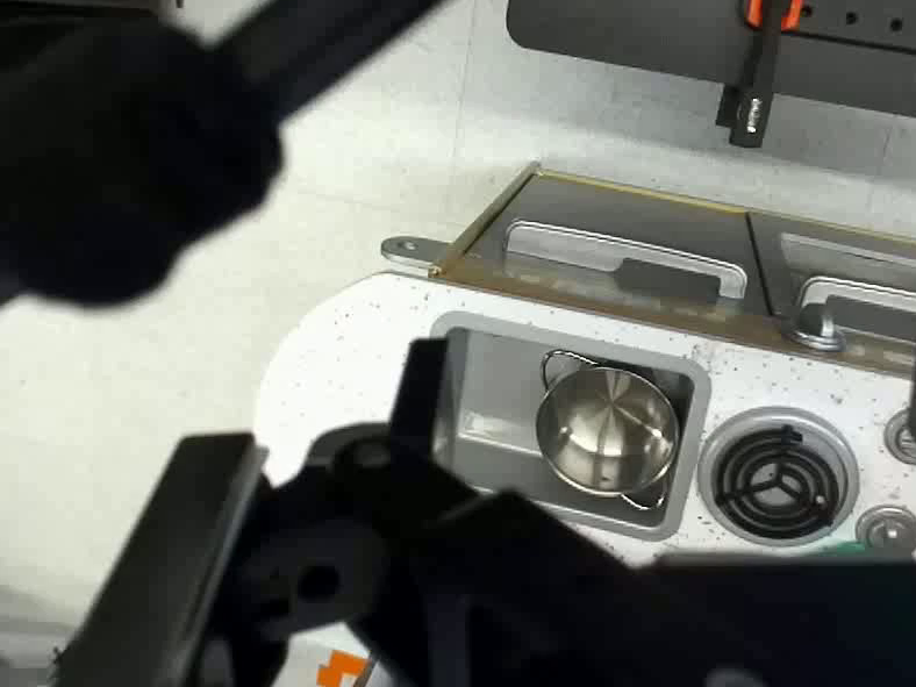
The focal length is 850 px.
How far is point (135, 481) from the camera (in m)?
1.664
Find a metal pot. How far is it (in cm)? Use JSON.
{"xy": [603, 423], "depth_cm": 81.8}
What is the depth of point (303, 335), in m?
0.836
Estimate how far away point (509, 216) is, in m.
1.012
